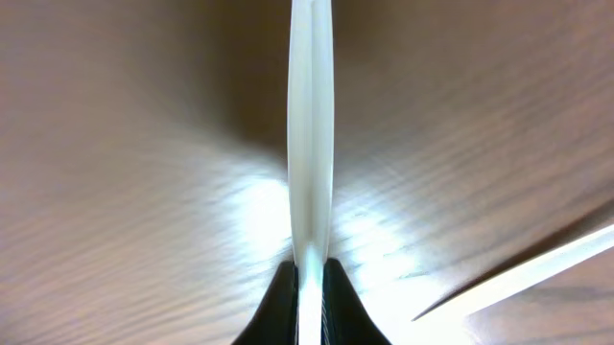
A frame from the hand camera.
Input: How far does pixel (170, 284) lie from the point of view of this shot? (in meters) Roughly is fine. Digits only.
Output: 0.14
Input: Say the depth of pixel (337, 125). (in meters) Roughly is fine. Digits only.
Output: 0.11
Input: Which of these two is further from the camera: pixel (82, 125), pixel (137, 250)?
Output: pixel (137, 250)
Input: the depth at pixel (259, 188)? (in meters) Roughly is fine. Digits only.
Output: 0.12
